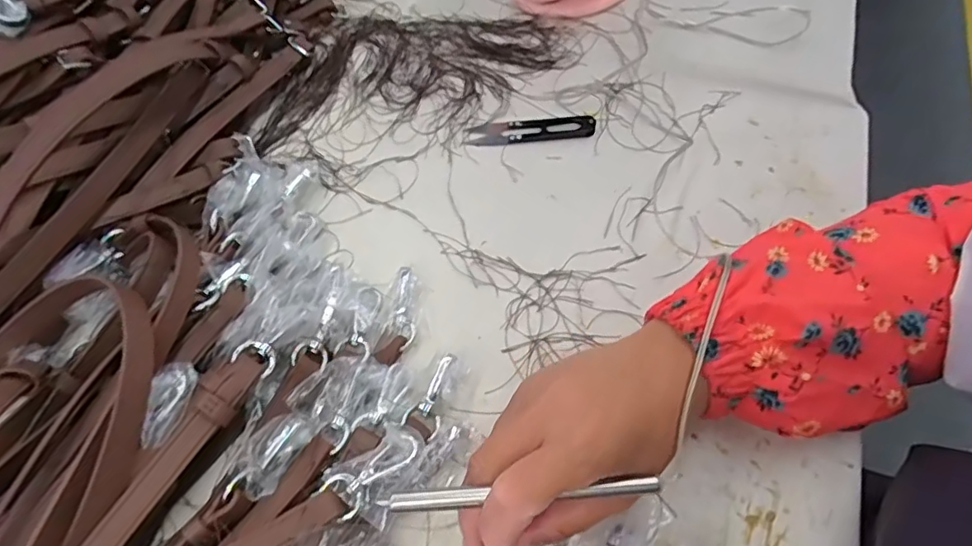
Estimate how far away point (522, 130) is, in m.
0.45
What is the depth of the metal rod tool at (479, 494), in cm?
25.8
